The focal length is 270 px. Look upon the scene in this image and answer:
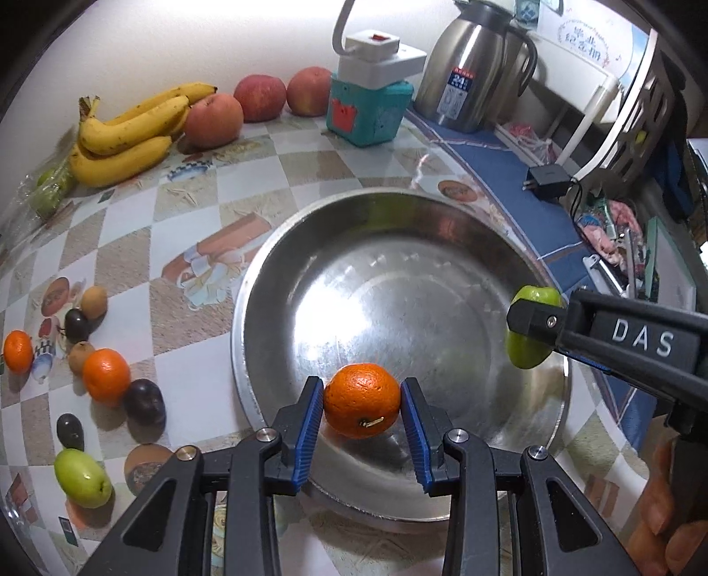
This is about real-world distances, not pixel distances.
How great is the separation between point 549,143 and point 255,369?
67.7cm

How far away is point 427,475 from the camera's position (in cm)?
6.4

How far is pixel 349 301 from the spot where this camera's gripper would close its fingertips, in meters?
0.071

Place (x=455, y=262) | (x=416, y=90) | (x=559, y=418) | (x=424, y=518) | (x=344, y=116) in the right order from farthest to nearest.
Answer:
(x=416, y=90), (x=344, y=116), (x=455, y=262), (x=559, y=418), (x=424, y=518)

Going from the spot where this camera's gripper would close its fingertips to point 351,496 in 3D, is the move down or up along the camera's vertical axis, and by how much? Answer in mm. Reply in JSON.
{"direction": "down", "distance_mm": 56}

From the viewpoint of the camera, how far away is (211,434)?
132 mm

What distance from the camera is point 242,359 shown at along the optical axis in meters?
0.126

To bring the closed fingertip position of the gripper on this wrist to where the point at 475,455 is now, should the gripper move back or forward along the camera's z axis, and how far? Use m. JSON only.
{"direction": "back", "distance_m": 0.066}

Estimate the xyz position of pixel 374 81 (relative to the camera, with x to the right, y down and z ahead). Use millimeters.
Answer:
(15, -222, 193)

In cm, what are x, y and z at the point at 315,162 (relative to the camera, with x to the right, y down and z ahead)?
(-4.5, -15.6, 25.1)

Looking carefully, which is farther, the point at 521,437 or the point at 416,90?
the point at 416,90

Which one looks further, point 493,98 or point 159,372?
point 493,98

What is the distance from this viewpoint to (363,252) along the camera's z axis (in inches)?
8.10

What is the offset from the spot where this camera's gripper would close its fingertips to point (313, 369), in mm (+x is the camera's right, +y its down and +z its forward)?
(-27, 0, 31)

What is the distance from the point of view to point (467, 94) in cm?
31.0

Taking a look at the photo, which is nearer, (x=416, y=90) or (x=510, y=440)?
(x=510, y=440)

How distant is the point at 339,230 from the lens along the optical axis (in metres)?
0.194

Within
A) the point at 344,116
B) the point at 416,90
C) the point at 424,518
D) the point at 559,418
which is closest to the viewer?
the point at 424,518

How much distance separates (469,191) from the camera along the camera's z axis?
0.916 feet

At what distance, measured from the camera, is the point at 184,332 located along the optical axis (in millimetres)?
155

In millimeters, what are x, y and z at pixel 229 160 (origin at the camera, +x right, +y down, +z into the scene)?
(-138, -162, 235)

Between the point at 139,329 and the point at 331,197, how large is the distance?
0.171 meters

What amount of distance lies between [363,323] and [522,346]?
0.340 feet

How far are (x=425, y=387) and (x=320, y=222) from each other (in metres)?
0.133

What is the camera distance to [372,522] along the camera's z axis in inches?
3.95

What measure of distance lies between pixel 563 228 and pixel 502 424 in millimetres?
320

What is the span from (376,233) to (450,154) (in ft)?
0.722
